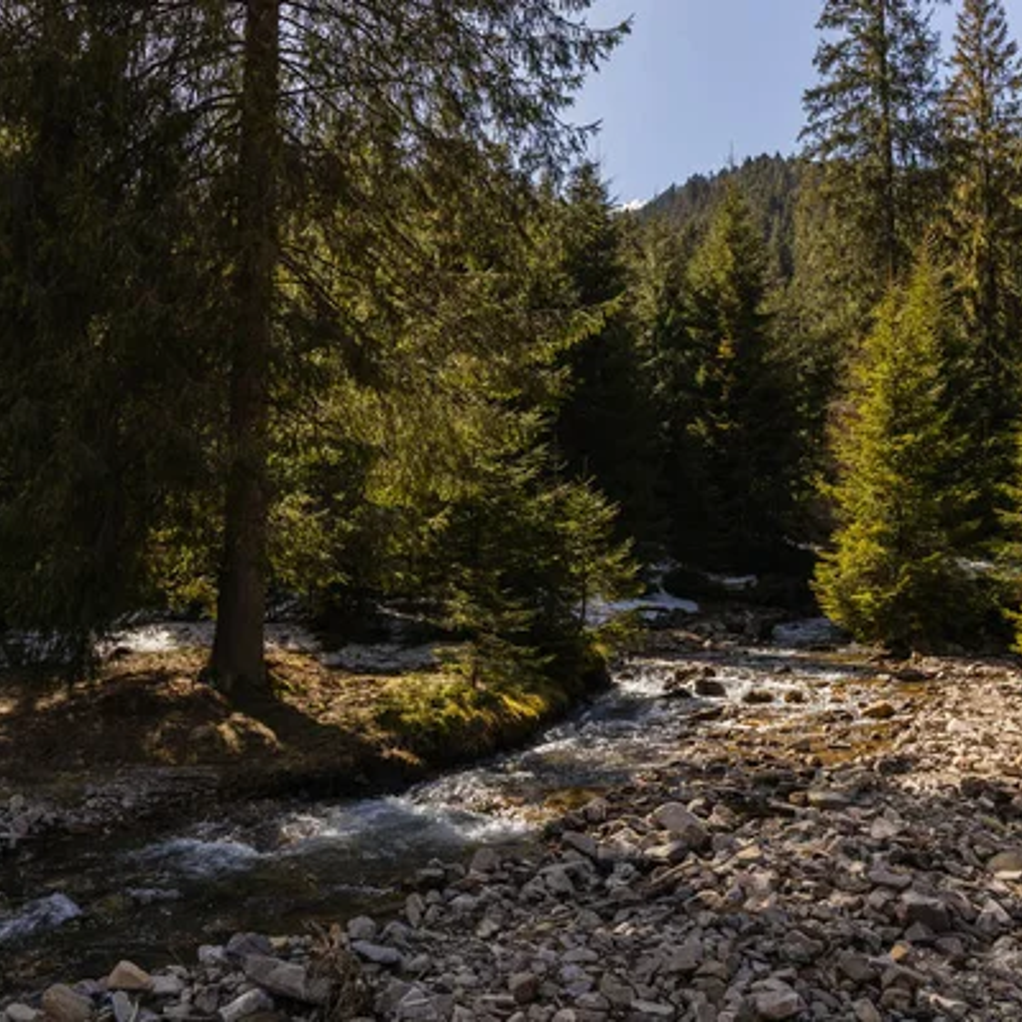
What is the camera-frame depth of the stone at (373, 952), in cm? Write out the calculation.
Opposite edges: (349, 946), (402, 960)
Actual span parallel to the image plane ≈ 33.1 cm
Apparent span = √((402 − 349)² + (960 − 946)²) = 55 px
Focal length ≈ 930 px
Depth = focal length × actual span ÷ apparent span = 930 × 33.1 ÷ 55 = 559.7 cm
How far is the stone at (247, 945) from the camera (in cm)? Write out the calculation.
Opposite edges: (224, 948), (271, 944)
Actual span parallel to the image plane ≈ 29.4 cm
Apparent span = √((271 − 224)² + (948 − 944)²) = 47 px
Depth = focal length × actual span ÷ apparent span = 930 × 29.4 ÷ 47 = 581.7 cm
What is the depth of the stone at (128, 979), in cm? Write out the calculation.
Opposite edges: (102, 980), (153, 985)
Actual span parallel to the image plane ≈ 29.3 cm
Apparent span = √((153 − 102)² + (985 − 980)²) = 51 px
Depth = focal length × actual span ÷ apparent span = 930 × 29.3 ÷ 51 = 534.3 cm
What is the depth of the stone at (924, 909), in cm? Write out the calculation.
Opposite edges: (898, 905), (951, 919)
Actual span parallel to the image plane ≈ 35.1 cm
Apparent span = √((951 − 898)² + (919 − 905)²) = 55 px
Depth = focal length × actual span ÷ apparent span = 930 × 35.1 ÷ 55 = 593.5 cm
